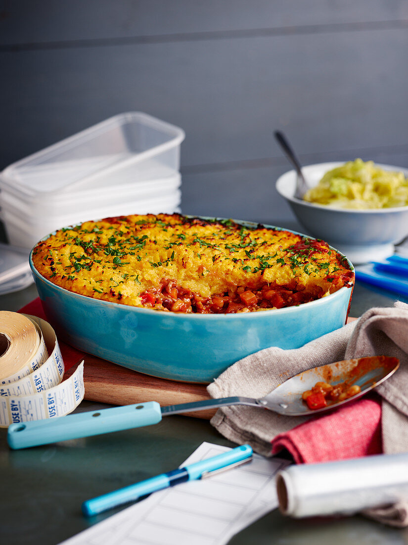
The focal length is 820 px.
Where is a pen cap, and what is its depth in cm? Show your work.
Pixel: (218, 461)
Endpoints: (188, 473), (251, 449)
Size in pixels = sqrt((251 - 188)^2 + (473 - 449)^2) = 67 px
Real size ≈ 5.2 cm
Distance = focal length * real size / size in pixels = 820 * 5.2 / 67 = 63.6 cm
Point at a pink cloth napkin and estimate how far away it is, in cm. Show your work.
Pixel: (336, 435)
Endpoints: (271, 452), (380, 421)
Size in pixels = sqrt((380 - 271)^2 + (452 - 421)^2) = 113 px
Real size ≈ 8.7 cm
Distance = focal length * real size / size in pixels = 820 * 8.7 / 113 = 63.1 cm
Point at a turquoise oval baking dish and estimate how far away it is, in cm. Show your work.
Pixel: (182, 331)
Endpoints: (52, 325), (343, 325)
Size in pixels = 343 - 52 = 291 px
Real size ≈ 25.6 cm
Distance = focal length * real size / size in pixels = 820 * 25.6 / 291 = 72.1 cm
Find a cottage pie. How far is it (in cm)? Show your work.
Pixel: (191, 263)
Endpoints: (32, 255), (352, 272)
Size in pixels = sqrt((352 - 32)^2 + (272 - 255)^2) = 320 px
Real size ≈ 31.7 cm
Distance = focal length * real size / size in pixels = 820 * 31.7 / 320 = 81.2 cm
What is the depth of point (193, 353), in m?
0.71
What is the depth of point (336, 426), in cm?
62.8
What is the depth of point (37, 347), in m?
0.71
